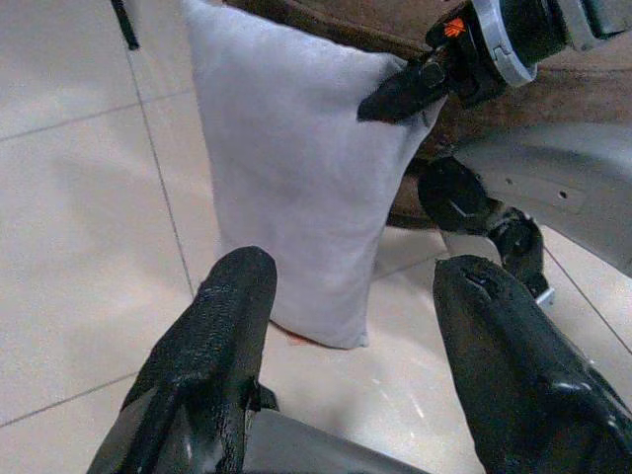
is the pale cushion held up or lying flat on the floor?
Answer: it's being held up by one corner by another robot gripper.
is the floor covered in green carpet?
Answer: no, it's pale tiles
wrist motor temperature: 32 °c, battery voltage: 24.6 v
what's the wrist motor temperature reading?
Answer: the wrist motor temperature is 32 °c.
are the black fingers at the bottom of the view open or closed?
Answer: open
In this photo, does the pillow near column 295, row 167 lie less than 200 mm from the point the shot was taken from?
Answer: No
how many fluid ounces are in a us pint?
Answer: 16 fluid ounces
